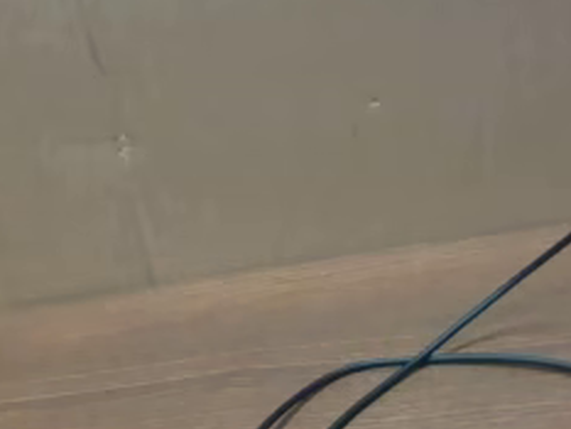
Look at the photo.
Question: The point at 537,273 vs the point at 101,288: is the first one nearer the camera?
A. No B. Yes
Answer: B. Yes

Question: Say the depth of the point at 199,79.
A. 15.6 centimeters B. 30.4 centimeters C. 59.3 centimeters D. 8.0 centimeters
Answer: C. 59.3 centimeters

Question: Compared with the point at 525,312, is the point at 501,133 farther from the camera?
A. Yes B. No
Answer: A. Yes

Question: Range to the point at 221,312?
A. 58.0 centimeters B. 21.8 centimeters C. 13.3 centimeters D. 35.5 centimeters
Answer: A. 58.0 centimeters

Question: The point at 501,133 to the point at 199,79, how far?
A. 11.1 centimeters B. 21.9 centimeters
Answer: B. 21.9 centimeters

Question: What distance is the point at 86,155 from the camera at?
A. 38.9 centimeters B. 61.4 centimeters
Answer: B. 61.4 centimeters

